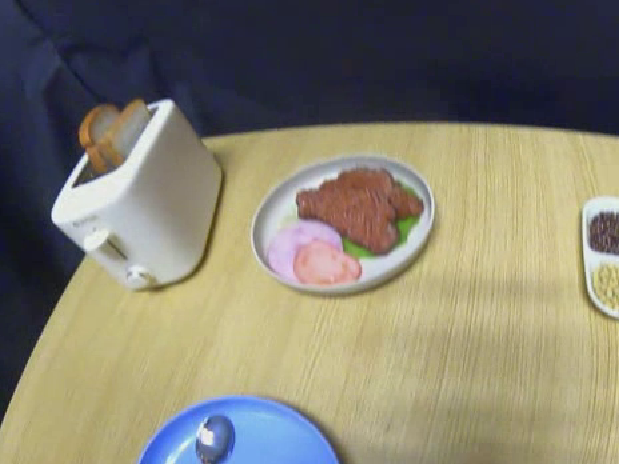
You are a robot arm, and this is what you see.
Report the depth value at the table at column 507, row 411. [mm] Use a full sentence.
The z-distance from the camera to the table at column 507, row 411 is 287 millimetres.
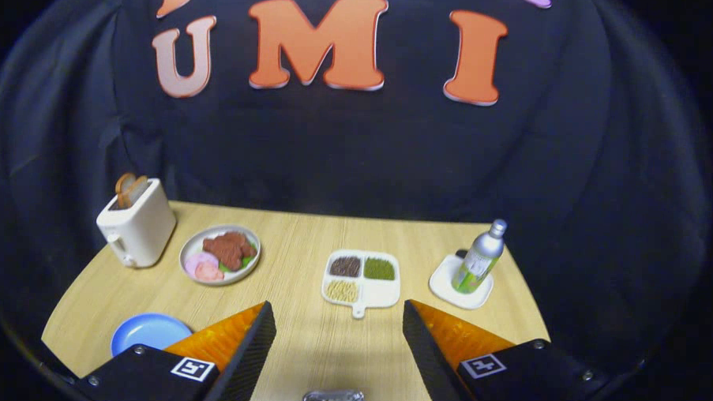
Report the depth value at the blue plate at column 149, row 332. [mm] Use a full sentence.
The z-distance from the camera to the blue plate at column 149, row 332 is 299 millimetres.
